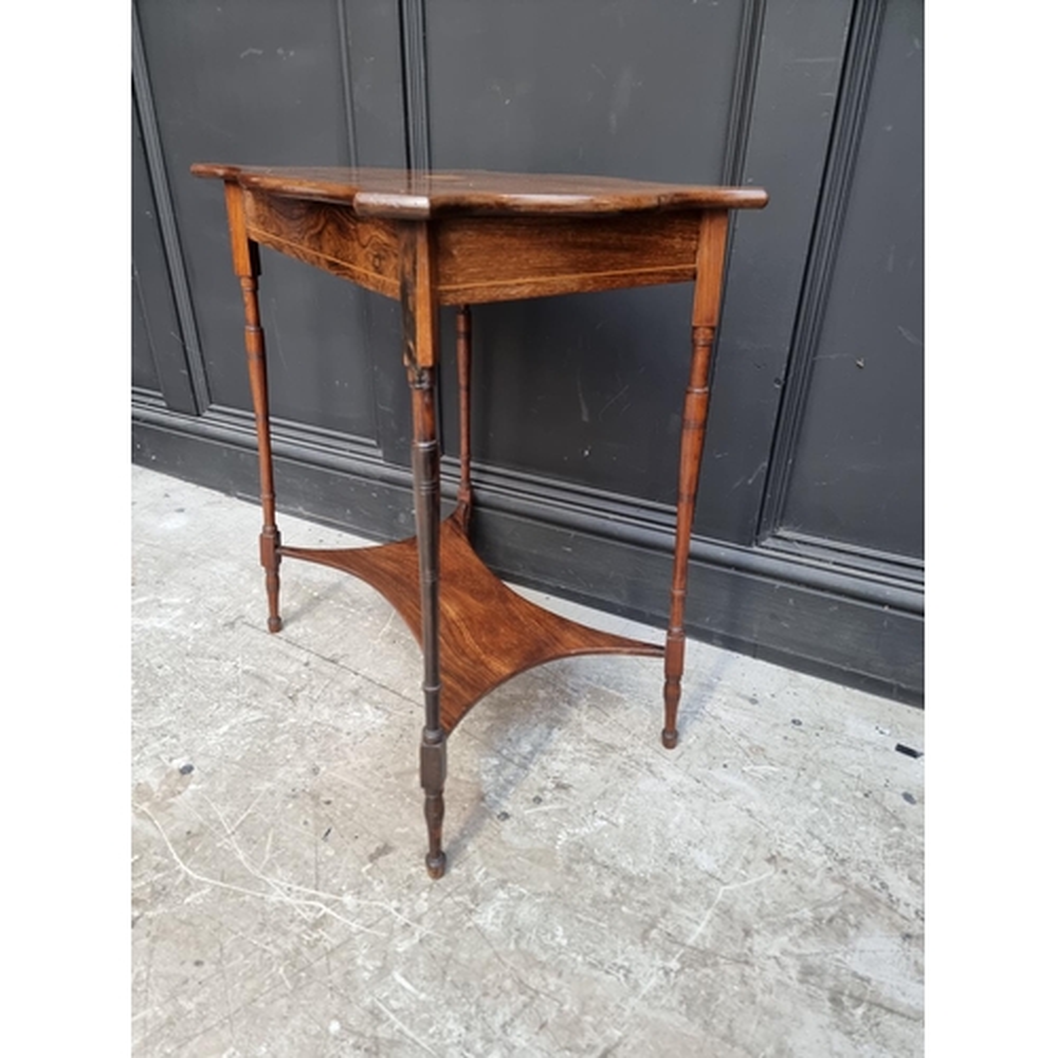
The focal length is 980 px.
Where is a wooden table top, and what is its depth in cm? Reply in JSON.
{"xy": [483, 193], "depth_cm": 93.8}
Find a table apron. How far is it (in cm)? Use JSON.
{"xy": [485, 250], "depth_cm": 99.4}
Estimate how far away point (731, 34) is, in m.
1.363
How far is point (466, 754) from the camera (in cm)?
144.5
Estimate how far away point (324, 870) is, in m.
1.247
